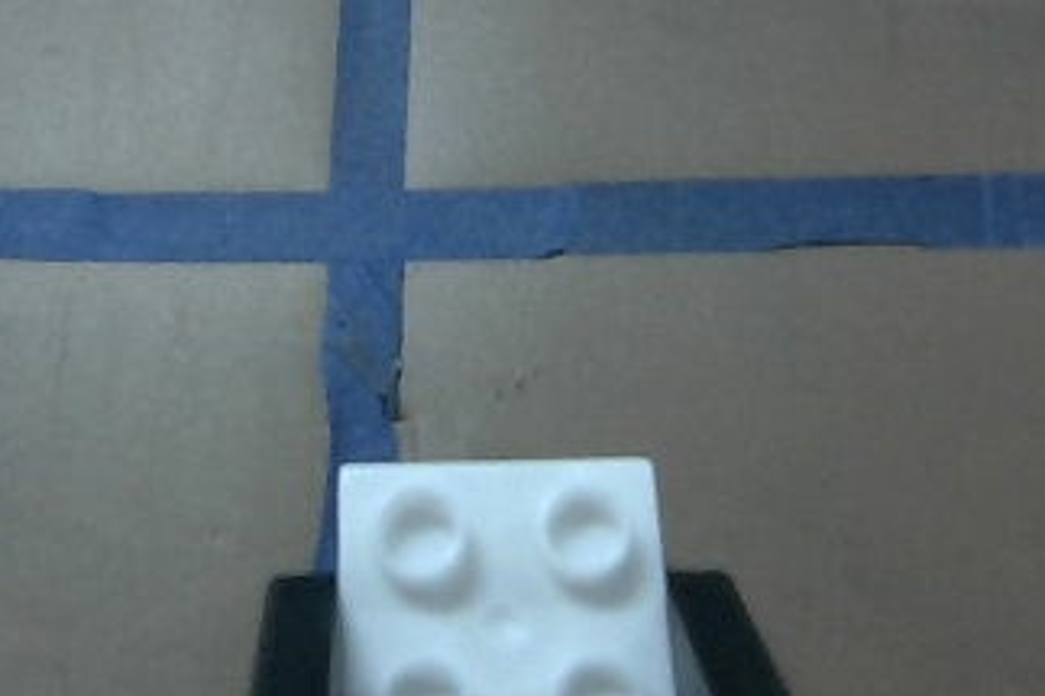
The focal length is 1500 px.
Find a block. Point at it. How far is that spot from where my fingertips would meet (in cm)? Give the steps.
Where the fingertips would meet: at (498, 671), depth ≈ 16.0 cm
Block: at (506, 694), depth ≈ 14.2 cm
Forward = object depth - fingertip depth = 14.2 - 16.0 = -1.8 cm
Right of the fingertips ≈ -0.1 cm
Down from the fingertips ≈ -0.4 cm
Total distance = sqrt(forward^2 + right^2 + down^2) = sqrt((-1.8)^2 + (-0.1)^2 + (-0.4)^2) = 1.8 cm
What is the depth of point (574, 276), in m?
0.188
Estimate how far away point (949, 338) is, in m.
0.179
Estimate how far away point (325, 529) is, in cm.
17.6
